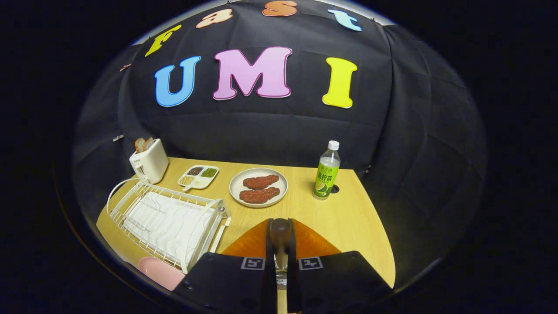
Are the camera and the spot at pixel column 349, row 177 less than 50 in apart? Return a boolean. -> True
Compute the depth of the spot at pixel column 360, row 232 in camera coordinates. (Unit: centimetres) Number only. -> 29.4
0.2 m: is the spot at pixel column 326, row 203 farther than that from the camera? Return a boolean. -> True
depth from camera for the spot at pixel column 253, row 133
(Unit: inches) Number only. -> 24.0
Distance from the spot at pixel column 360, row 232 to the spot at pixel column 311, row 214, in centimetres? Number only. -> 15.4
